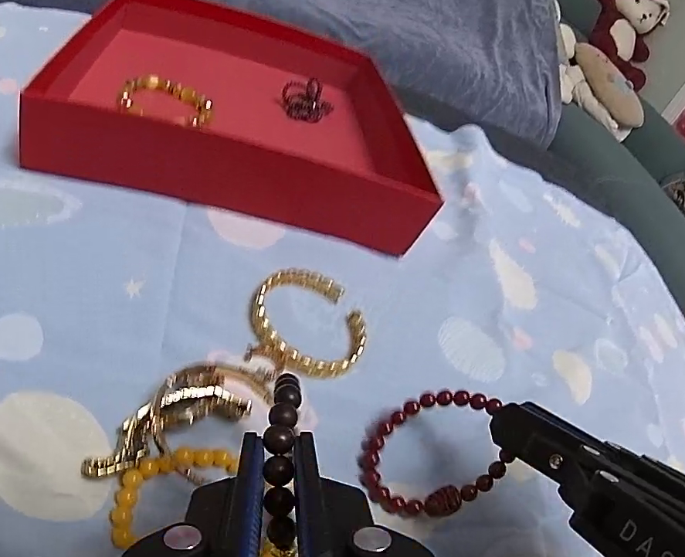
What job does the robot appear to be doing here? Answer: Sorting bracelets, probably into a box
Along the viewing direction, how far away is the spot at pixel x=219, y=348 (centimeters)? Round it. Answer: The spot at pixel x=219, y=348 sits about 20 cm away.
Order the spot at pixel x=327, y=519 and the spot at pixel x=282, y=35 by distance to the camera: which is closest? Answer: The spot at pixel x=327, y=519 is in front.
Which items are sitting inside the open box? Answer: A yellow beaded bracelet and a small dark coiled item
Give the 3D distance separating the red tray at x=215, y=172 and the spot at pixel x=219, y=348. Measure in centimeters. Round it. Answer: That's roughly 10 cm.
Is the spot at pixel x=438, y=118 farther from the camera than the red tray at x=215, y=172, or is it the other way around? Answer: The spot at pixel x=438, y=118 is further.
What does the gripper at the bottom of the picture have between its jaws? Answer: It appears to have a bracelet of dark round beads between its jaws.
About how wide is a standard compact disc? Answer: A standard compact disc is about 12 centimetres across.
